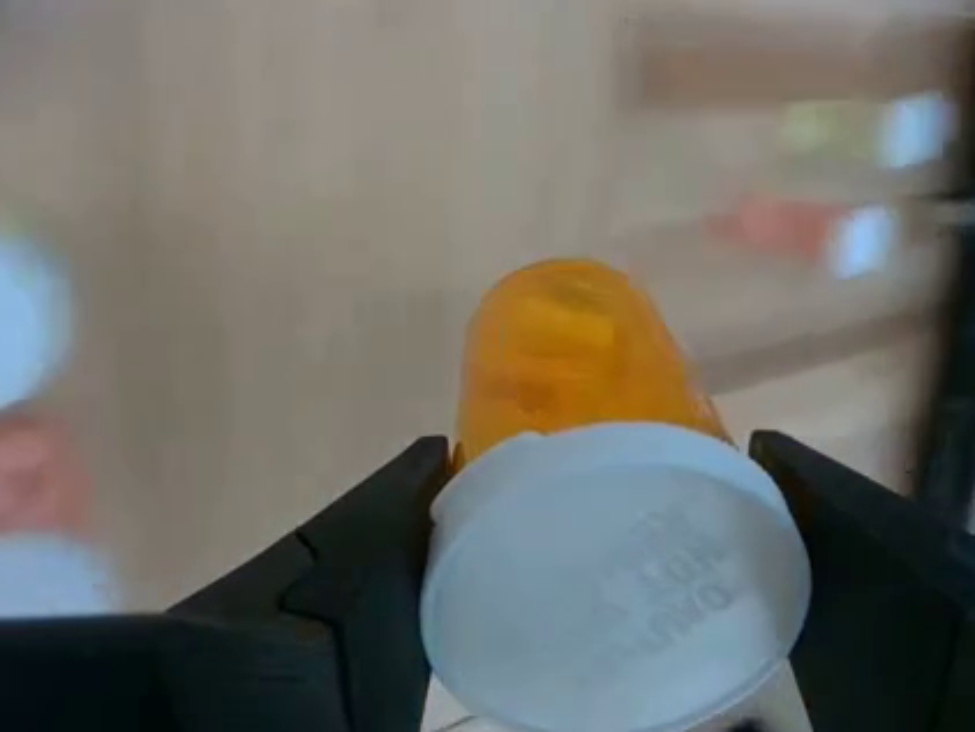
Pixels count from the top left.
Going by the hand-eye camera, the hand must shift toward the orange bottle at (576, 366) up.
